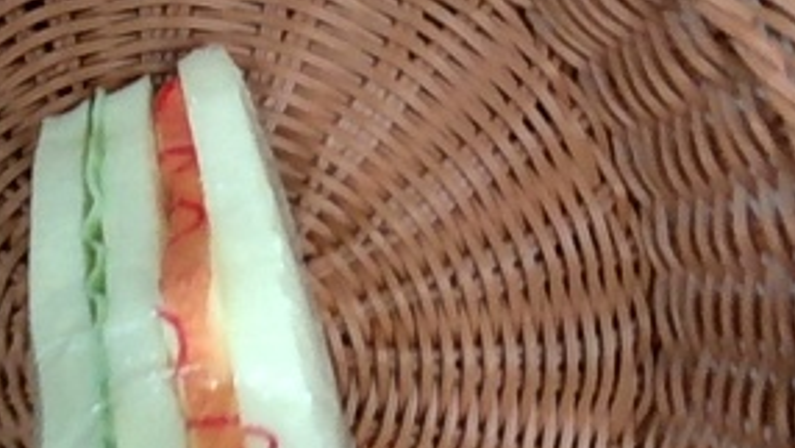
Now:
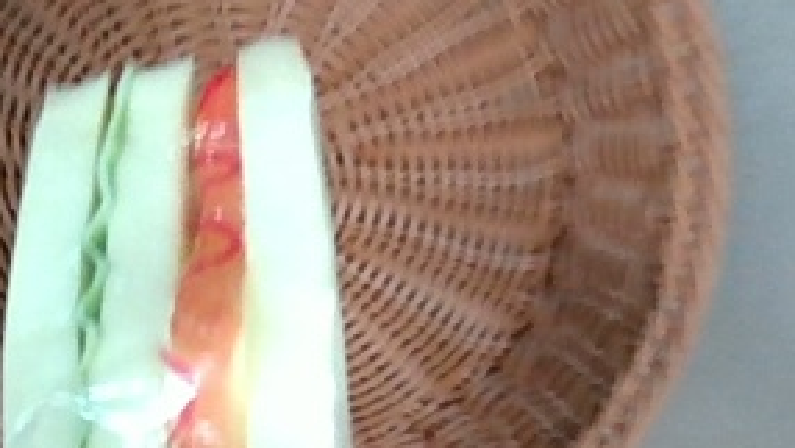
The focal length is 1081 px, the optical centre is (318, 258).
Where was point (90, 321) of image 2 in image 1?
moved
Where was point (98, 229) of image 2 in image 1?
moved
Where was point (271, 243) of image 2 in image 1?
moved
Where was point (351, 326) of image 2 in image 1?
out of view
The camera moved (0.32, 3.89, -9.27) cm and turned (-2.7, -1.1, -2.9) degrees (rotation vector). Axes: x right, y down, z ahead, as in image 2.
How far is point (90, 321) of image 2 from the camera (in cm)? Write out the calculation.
Match in image 1: it moved, so can't triangulate
Estimated depth ≈ 14.0 cm
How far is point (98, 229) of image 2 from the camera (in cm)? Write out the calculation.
Match in image 1: it moved, so can't triangulate
Estimated depth ≈ 14.8 cm
